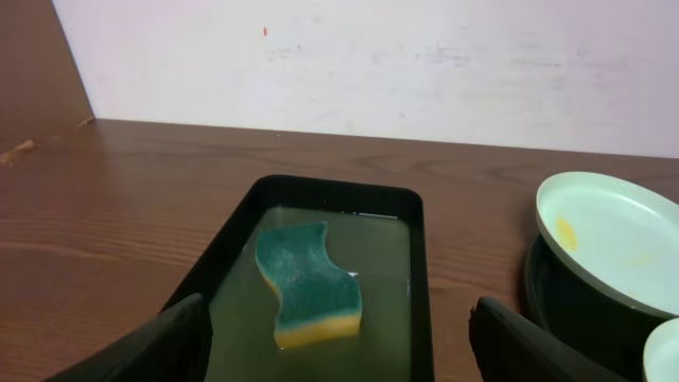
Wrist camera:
The sideways and vertical offset from the gripper's axis to the round black tray seen at x=602, y=328 is 210 mm right and 149 mm down.
The gap from the gripper tips to the white plate seen at x=607, y=221 is around 400 mm.
Projected onto the approach axis, the distance from the fingertips to the round black tray seen at x=602, y=328 comes to 129 mm.
Compared with the jaws, the small rectangular tray seen at x=279, y=190 is off to the left.
Along where the gripper points, the separation between its tips and the small rectangular tray seen at x=279, y=190 is 290 mm.
